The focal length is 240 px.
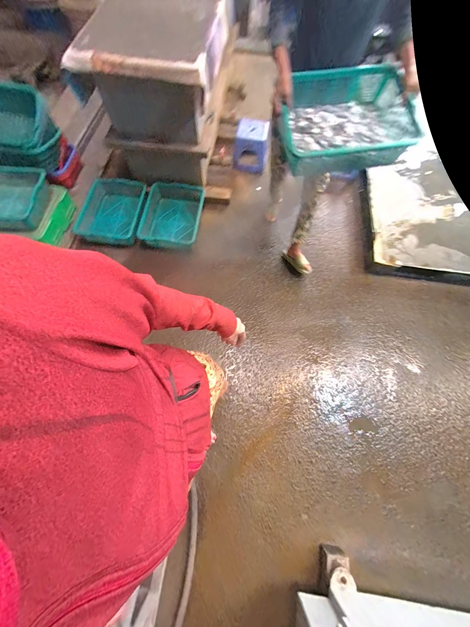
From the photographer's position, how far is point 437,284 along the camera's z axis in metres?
1.564

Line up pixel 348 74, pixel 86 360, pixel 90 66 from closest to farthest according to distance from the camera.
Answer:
pixel 86 360 < pixel 348 74 < pixel 90 66

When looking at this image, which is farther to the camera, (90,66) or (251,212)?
(251,212)

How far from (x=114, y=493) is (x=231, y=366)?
1208 millimetres

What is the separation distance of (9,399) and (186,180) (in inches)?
73.63

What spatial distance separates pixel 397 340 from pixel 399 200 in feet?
3.416

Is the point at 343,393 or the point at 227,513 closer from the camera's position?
the point at 227,513

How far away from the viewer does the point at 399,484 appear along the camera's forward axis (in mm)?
1187

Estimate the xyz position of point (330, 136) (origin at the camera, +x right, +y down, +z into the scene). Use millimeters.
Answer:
(357, -662, 887)

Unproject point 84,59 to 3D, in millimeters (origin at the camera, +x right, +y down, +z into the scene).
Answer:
(-686, -1156, 1079)

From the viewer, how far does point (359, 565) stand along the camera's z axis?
102.9cm

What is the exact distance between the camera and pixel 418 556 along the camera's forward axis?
1.056 metres

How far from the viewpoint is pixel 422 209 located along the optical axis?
66.79 inches

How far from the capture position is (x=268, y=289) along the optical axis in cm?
154.5

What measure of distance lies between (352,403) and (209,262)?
3.997 ft

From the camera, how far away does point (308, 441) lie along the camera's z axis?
1.231 metres

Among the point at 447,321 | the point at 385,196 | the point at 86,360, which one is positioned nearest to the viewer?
the point at 86,360

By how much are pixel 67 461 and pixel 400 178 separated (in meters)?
2.411

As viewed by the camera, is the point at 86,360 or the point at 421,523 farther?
the point at 421,523

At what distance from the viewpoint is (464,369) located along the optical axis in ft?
4.489

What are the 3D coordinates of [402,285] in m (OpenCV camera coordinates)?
(1.110, -0.186, 1.572)

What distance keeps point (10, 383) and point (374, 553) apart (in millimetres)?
1582

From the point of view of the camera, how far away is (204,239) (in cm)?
167.3
